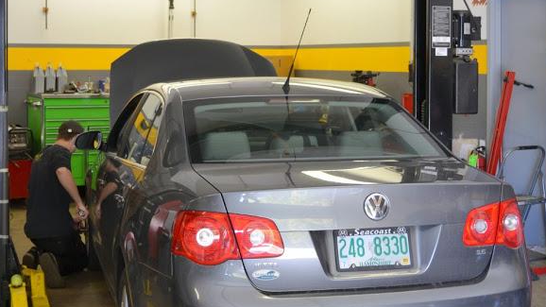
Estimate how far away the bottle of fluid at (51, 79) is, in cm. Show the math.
Endpoints: (50, 65), (50, 92)
Actual span ≈ 32.0 cm
Span in pixels = 92 − 65 = 27 px
Focal length ≈ 790 px
Depth = focal length × actual span / span in pixels = 790 × 32.0 / 27 = 936.3 cm
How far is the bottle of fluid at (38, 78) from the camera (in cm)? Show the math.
Endpoints: (38, 65), (38, 94)
Actual span ≈ 33.7 cm
Span in pixels = 94 − 65 = 29 px
Depth = focal length × actual span / span in pixels = 790 × 33.7 / 29 = 918.0 cm
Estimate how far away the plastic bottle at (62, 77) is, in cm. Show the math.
Endpoints: (61, 65), (61, 93)
Actual span ≈ 32.3 cm
Span in pixels = 93 − 65 = 28 px
Depth = focal length × actual span / span in pixels = 790 × 32.3 / 28 = 911.3 cm
